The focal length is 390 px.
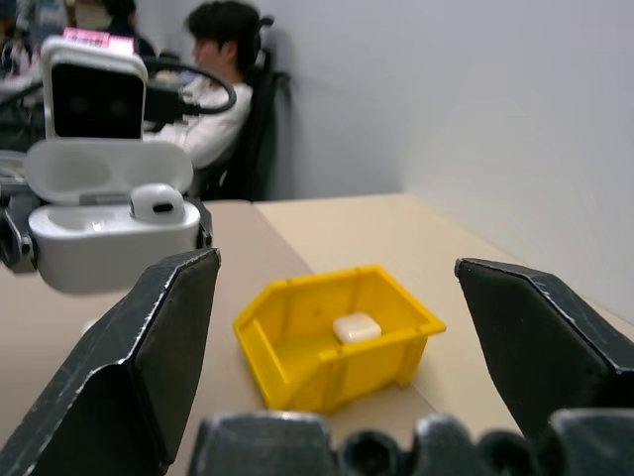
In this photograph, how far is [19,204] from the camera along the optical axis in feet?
0.55

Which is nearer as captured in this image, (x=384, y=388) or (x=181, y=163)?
(x=181, y=163)

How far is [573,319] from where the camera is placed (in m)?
0.06

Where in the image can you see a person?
(220, 69)

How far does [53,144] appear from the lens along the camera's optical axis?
16.9 centimetres

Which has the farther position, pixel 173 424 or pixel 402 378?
pixel 402 378

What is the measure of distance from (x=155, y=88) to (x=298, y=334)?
298mm

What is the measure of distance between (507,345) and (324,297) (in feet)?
1.15

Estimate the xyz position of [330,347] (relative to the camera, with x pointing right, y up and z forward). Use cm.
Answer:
(1.8, -11.9, 42.2)

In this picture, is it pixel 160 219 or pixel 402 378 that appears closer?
pixel 160 219

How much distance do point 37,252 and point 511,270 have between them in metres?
0.16

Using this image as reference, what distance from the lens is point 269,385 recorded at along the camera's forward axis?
0.33 meters

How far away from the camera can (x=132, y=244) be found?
6.18 inches

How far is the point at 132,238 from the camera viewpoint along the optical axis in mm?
156

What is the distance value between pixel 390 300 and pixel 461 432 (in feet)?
1.29

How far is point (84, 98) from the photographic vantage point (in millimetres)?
181

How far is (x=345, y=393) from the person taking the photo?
353 mm

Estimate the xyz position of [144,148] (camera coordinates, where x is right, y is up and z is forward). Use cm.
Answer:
(-8.2, 4.3, 18.8)
